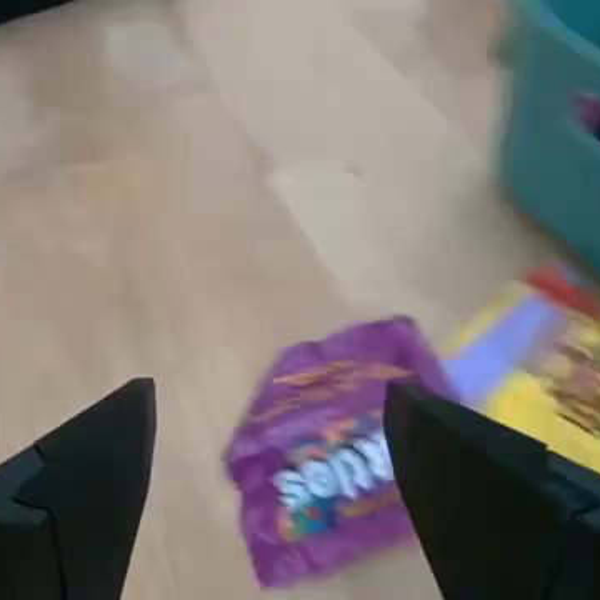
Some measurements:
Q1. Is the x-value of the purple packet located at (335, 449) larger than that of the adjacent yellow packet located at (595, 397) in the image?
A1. No

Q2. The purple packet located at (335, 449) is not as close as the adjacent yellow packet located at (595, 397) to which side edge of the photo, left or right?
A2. Right

